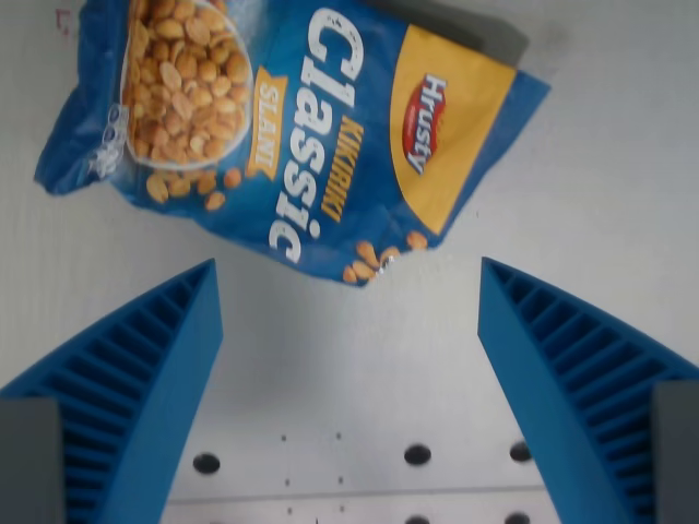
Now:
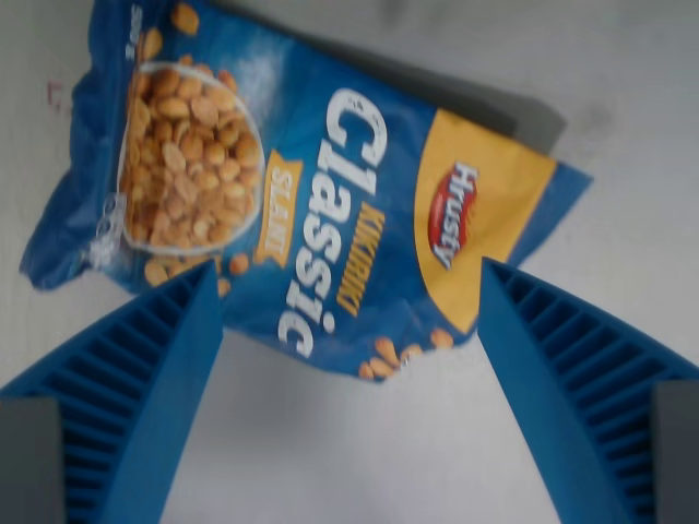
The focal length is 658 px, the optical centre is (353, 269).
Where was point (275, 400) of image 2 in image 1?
[269, 309]
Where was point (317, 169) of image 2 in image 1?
[301, 84]
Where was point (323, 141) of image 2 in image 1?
[306, 57]
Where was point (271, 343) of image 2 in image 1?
[263, 250]
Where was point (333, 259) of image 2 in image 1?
[317, 170]
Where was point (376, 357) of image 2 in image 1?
[358, 260]
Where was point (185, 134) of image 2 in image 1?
[180, 54]
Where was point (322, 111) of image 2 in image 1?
[304, 29]
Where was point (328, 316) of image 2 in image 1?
[314, 223]
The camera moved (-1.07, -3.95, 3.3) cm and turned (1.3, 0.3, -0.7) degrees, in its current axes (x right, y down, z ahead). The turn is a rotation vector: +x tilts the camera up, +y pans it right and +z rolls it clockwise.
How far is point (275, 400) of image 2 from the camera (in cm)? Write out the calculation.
In image 1: (269, 309)
Lens distortion: small
With the camera's turn undone = (269, 309) rotated by (-1.3, -0.3, 0.7) degrees = (265, 323)
Disparity in y = 323 − 400 = -77 px
Pixels from centre = 323 − 269 = 54 px
Depth = (focal length × move down − pixels from centre × move ahead) / disparity = (658 × (-3.95) − 54 × 3.3) / (-77) = (-2599.1 − 178.2) / (-77) = -2777.3 / (-77) = 36.1 cm
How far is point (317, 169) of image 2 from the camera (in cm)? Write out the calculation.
In image 1: (301, 84)
Lens distortion: small
With the camera's turn undone = (301, 84) rotated by (-1.3, -0.3, 0.7) degrees = (300, 99)
Disparity in y = 99 − 169 = -70 px
Pixels from centre = 99 − 269 = -170 px
Depth = (focal length × move down − pixels from centre × move ahead) / disparity = (658 × (-3.95) − (-170) × 3.3) / (-70) = (-2599.1 − (-561)) / (-70) = -2038.1 / (-70) = 29.1 cm
